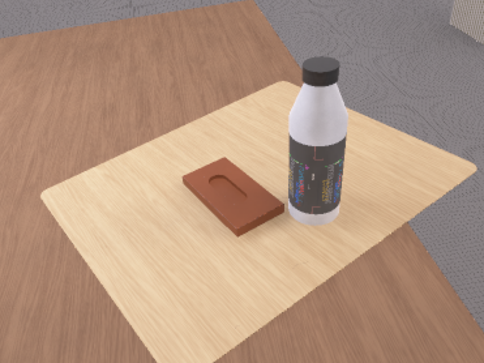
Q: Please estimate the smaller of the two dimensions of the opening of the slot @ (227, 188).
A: 0.9 inches.
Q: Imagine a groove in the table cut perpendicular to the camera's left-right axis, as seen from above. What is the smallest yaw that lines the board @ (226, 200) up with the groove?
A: 33 deg.
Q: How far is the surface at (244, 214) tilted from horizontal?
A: 1 deg.
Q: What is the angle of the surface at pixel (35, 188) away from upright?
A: 89 deg.
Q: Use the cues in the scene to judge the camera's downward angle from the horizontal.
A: 39 deg.
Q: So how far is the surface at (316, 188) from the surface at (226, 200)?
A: 3.9 inches.
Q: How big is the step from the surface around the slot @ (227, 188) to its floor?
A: 0.2 inches.
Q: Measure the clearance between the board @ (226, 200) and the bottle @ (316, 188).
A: 0.2 inches.
